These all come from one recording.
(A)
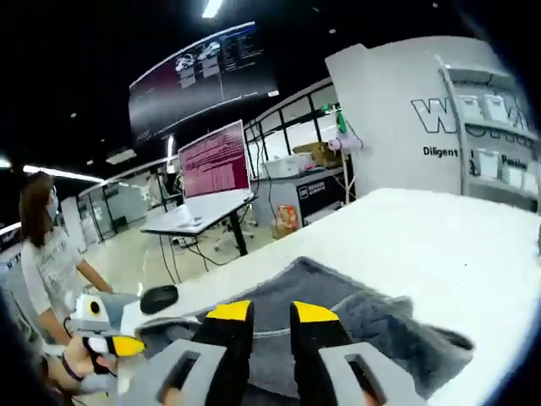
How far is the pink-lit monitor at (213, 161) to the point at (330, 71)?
About 262.9 cm

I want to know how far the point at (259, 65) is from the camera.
About 39.5 cm

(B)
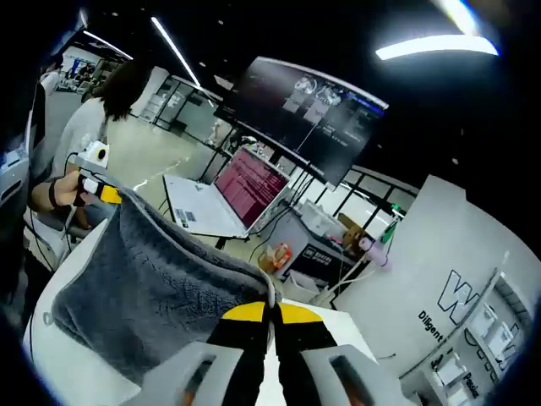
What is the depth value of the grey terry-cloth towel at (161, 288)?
About 15.2 cm

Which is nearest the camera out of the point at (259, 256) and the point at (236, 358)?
The point at (236, 358)

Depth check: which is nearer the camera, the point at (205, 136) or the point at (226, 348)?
The point at (226, 348)

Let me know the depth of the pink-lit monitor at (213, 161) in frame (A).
About 57.0 cm

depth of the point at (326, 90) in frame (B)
About 45.4 cm

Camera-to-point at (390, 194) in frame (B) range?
About 304.2 cm

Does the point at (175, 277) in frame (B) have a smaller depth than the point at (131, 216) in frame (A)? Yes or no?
Yes

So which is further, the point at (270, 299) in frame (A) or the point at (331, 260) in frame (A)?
The point at (331, 260) in frame (A)

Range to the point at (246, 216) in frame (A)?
About 289.5 cm

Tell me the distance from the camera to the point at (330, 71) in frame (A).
About 188.9 cm

